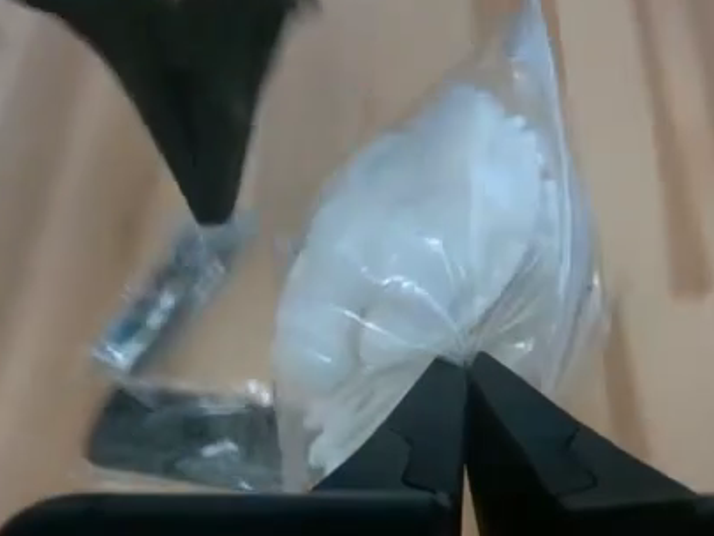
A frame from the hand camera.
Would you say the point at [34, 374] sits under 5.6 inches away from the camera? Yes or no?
no
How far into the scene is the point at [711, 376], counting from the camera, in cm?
about 18.8 centimetres
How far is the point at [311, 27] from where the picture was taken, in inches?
about 11.1 inches
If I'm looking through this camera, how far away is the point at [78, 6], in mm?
about 157 millimetres
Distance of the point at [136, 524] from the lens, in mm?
about 35 millimetres
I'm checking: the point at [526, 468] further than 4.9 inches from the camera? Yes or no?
no
